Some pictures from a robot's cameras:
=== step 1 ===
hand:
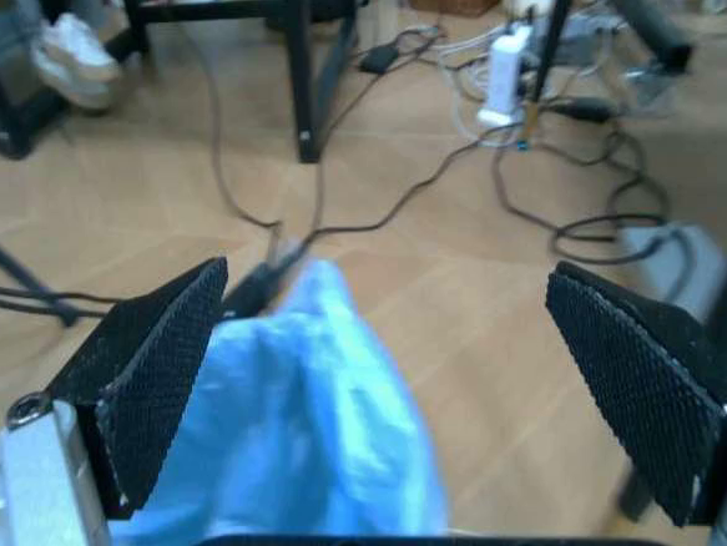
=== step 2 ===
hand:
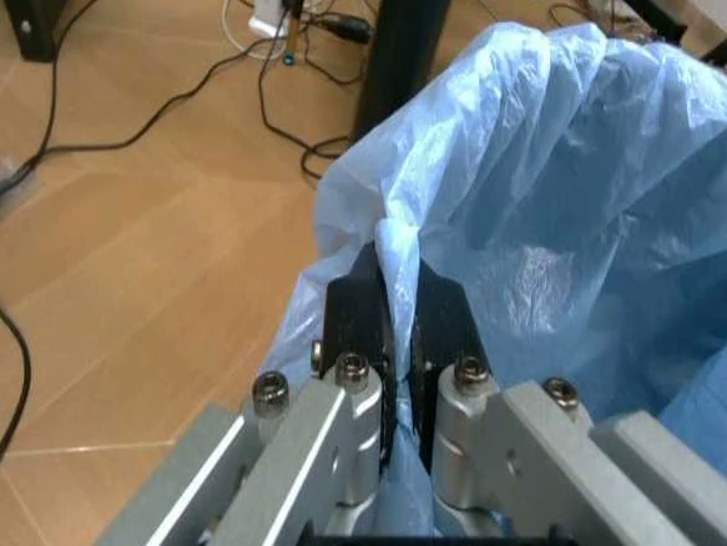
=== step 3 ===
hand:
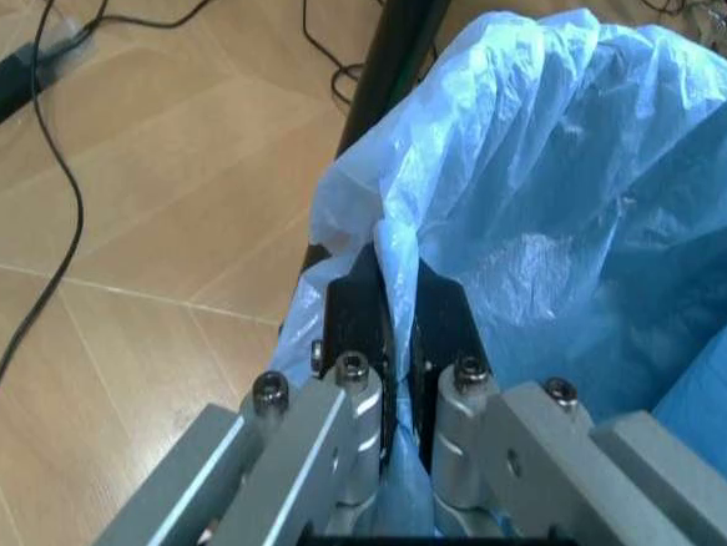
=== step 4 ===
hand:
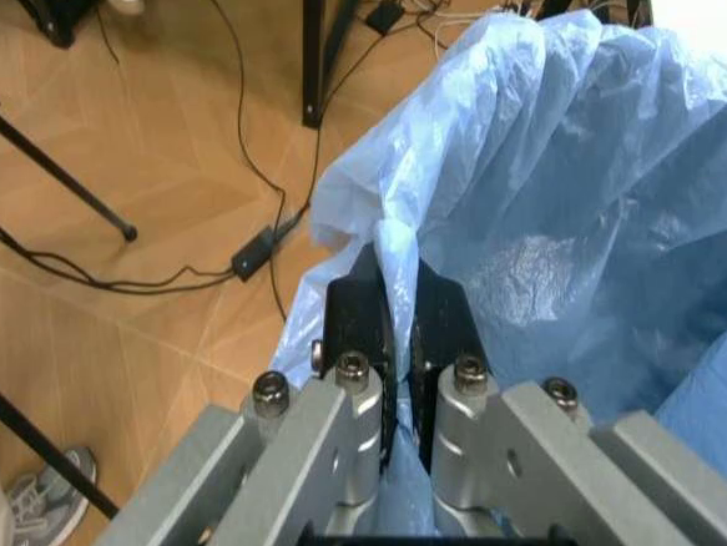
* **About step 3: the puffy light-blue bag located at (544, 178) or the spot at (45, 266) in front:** The puffy light-blue bag located at (544, 178).
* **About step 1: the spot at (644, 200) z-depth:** 34.2 inches.
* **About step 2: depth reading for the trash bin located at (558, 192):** 7.0 inches.
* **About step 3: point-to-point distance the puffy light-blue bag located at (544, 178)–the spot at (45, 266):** 27.3 inches.
